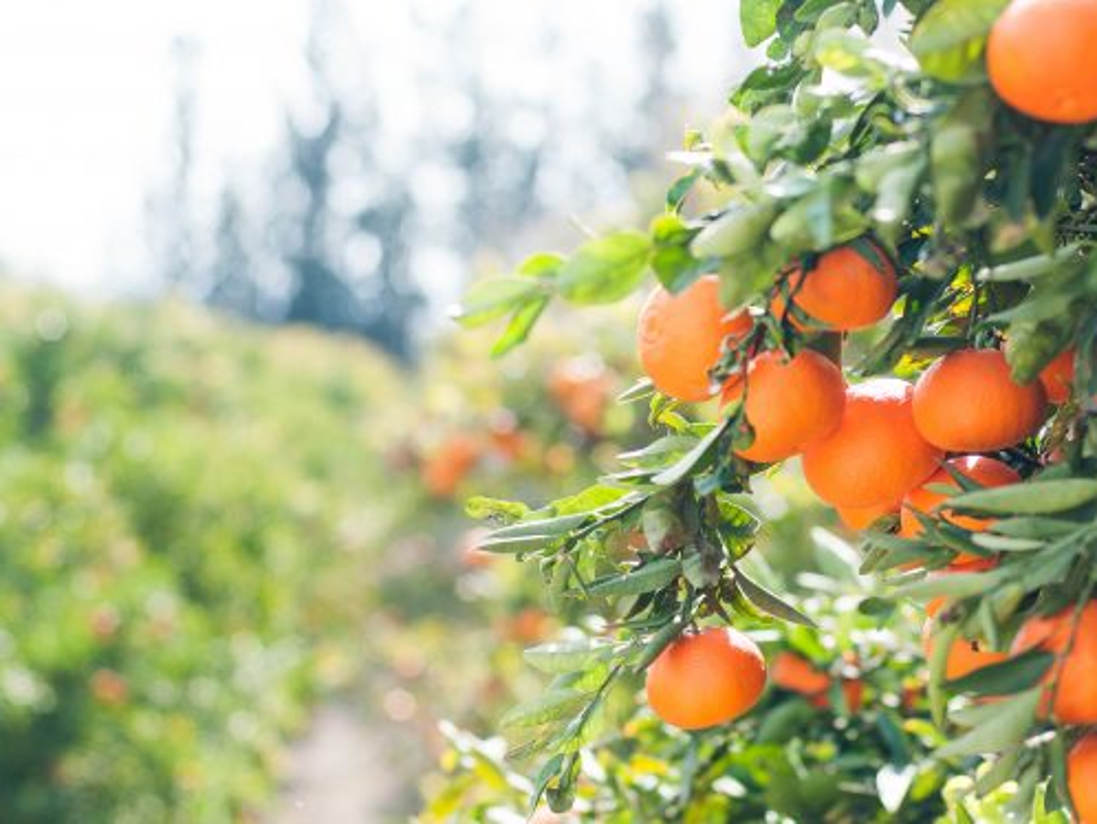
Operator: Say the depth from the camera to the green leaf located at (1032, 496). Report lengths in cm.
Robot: Approximately 100.4 cm.
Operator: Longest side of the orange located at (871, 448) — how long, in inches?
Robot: 2.8 in or so.
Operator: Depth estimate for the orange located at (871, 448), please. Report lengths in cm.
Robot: 110.0 cm from the camera.
